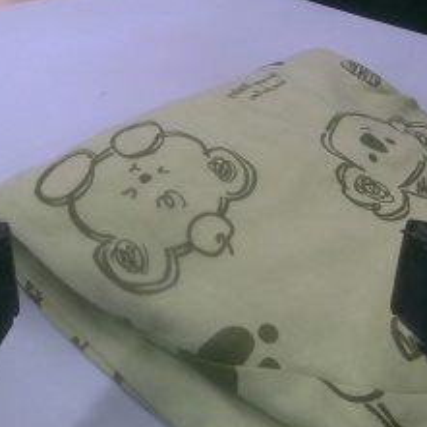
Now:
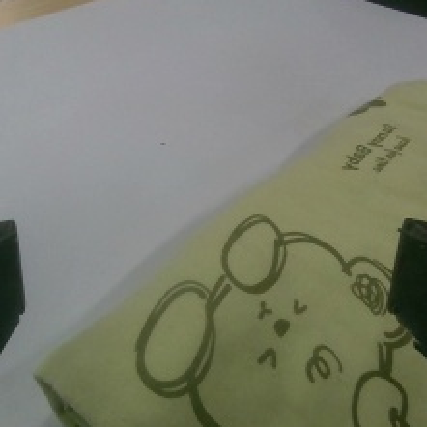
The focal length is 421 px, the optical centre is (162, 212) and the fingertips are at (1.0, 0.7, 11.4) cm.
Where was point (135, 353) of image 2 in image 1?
[36, 183]
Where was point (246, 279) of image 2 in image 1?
[126, 151]
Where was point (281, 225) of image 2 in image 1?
[165, 126]
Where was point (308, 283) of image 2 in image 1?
[174, 158]
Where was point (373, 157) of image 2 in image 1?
[251, 90]
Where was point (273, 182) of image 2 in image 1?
[168, 103]
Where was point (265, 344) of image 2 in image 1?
[129, 185]
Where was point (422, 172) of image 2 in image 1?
[288, 102]
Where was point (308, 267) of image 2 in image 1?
[178, 150]
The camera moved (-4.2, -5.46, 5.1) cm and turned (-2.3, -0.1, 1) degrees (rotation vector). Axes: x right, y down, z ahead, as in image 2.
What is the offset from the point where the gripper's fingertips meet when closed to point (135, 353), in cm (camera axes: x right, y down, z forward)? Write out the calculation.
In image 1: (36, 183)
Lens distortion: small
With the camera's turn undone = (36, 183) rotated by (2.3, 0.1, -1) degrees = (36, 168)
Shift in y = 168 - 353 = -185 px
Pixels from centre = 168 - 212 = -44 px
Depth = (focal length * move down - pixels from centre * move ahead) / shift = (421 * (-5.46) - (-44) * 5.1) / (-185) = (-2298.66 - (-224.4)) / (-185) = -2074.26 / (-185) = 11.2 cm
Right of the camera = (x - centre x) * depth / focal length = (135 - 162) * 11.2 / 421 = -0.7 cm
Down from the camera = (y - centre y) * depth / focal length = (353 - 212) * 11.2 / 421 = 3.8 cm
From the fingertips = (right, down, depth) - fingertips = (-0.7, 3.8, 11.2) - (1.0, 0.7, 11.4) = (-1.7, 3.1, -0.2) cm
Between the fingers? no
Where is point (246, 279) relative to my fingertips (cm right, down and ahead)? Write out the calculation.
In image 1: (126, 151)
Lens distortion: small
With the camera's turn undone = (126, 151) rotated by (2.3, 0.1, -1) degrees = (125, 134)
Shift in y = 134 - 279 = -145 px
Pixels from centre = 134 - 212 = -78 px
Depth = (focal length * move down - pixels from centre * move ahead) / shift = (421 * (-5.46) - (-78) * 5.1) / (-145) = (-2298.66 - (-397.8)) / (-145) = -1900.86 / (-145) = 13.1 cm
Right of the camera = (x - centre x) * depth / focal length = (246 - 162) * 13.1 / 421 = 2.6 cm
Down from the camera = (y - centre y) * depth / focal length = (279 - 212) * 13.1 / 421 = 2.1 cm
From the fingertips = (right, down, depth) - fingertips = (2.6, 2.1, 13.1) - (1.0, 0.7, 11.4) = (1.6, 1.4, 1.7) cm
Between the fingers? no
